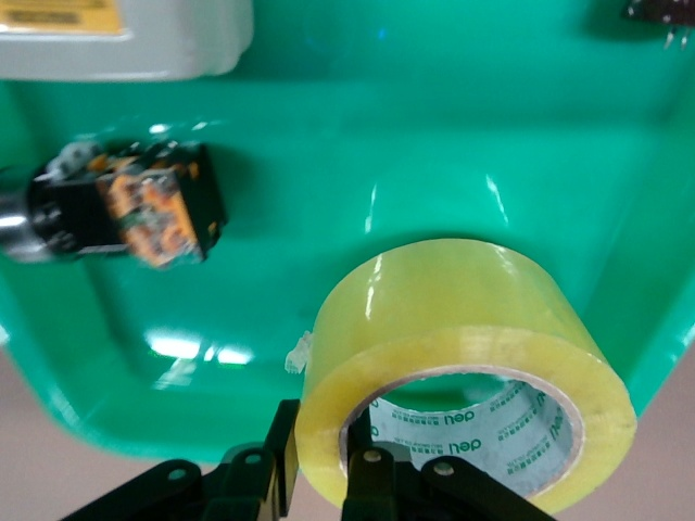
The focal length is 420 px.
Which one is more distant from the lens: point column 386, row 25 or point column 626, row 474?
point column 626, row 474
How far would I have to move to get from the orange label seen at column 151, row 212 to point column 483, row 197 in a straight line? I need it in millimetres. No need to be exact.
110
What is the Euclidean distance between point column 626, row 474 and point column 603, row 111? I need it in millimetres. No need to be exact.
221
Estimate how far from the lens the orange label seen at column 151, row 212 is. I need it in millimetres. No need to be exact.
129
